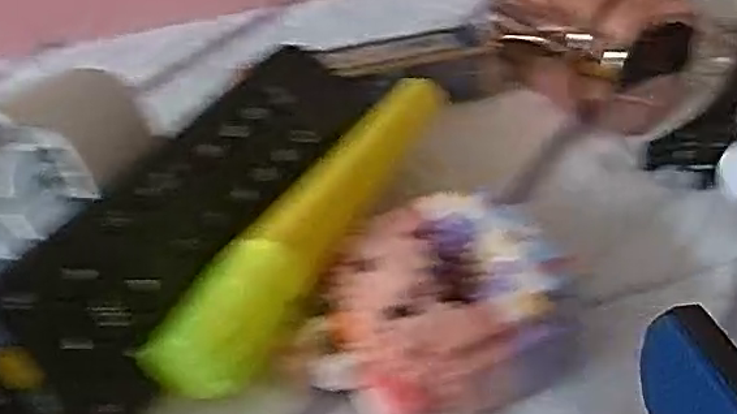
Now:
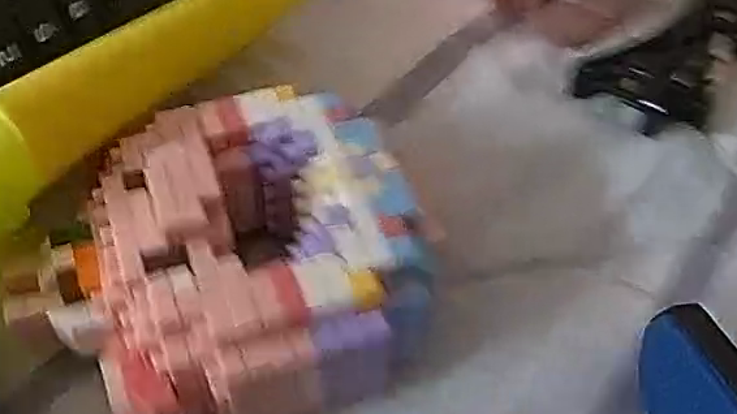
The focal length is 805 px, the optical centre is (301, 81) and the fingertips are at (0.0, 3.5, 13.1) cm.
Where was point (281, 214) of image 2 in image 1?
[464, 273]
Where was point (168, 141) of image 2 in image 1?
[380, 236]
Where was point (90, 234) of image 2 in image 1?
[337, 306]
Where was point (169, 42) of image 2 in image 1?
[360, 170]
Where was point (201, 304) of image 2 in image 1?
[432, 334]
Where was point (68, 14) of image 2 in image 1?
[273, 159]
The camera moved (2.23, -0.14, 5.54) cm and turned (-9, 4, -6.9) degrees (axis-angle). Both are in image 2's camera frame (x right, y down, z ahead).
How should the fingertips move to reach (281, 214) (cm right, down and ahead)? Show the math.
Match in image 1: (464, 273)
Lens distortion: small
With the camera's turn undone = (464, 273) rotated by (9, -4, 6.9) degrees = (387, 156)
Parallax in x = 387 - 281 = 106 px
Pixels from centre = 387 - 301 = 86 px
Depth = (focal length · move right - pixels from centre · move ahead) / parallax = (805 · 2.23 - 86 · 5.54) / 106 = (1795.15 - 476.44) / 106 = 1318.71 / 106 = 12.4 cm
Right of the camera = (x - centre x) · depth / focal length = (281 - 301) · 12.4 / 805 = -0.3 cm
Down from the camera = (y - centre y) · depth / focal length = (214 - 81) · 12.4 / 805 = 2.0 cm
Offset = (right, down, depth) - fingertips = (-0.3, 2.0, 12.4) - (0.0, 3.5, 13.1) = (-0.3, -1.5, -0.7) cm
Between the fingers? maybe
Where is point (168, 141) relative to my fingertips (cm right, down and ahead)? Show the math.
Match in image 1: (380, 236)
Lens distortion: small
With the camera's turn undone = (380, 236) rotated by (9, -4, 6.9) degrees = (311, 112)
Parallax in x = 311 - 168 = 143 px
Pixels from centre = 311 - 301 = 10 px
Depth = (focal length · move right - pixels from centre · move ahead) / parallax = (805 · 2.23 - 10 · 5.54) / 143 = (1795.15 - 55.4) / 143 = 1739.75 / 143 = 12.2 cm
Right of the camera = (x - centre x) · depth / focal length = (168 - 301) · 12.2 / 805 = -2.0 cm
Down from the camera = (y - centre y) · depth / focal length = (141 - 81) · 12.2 / 805 = 0.9 cm
Offset = (right, down, depth) - fingertips = (-2.0, 0.9, 12.2) - (0.0, 3.5, 13.1) = (-2.0, -2.6, -0.9) cm
Between the fingers? no
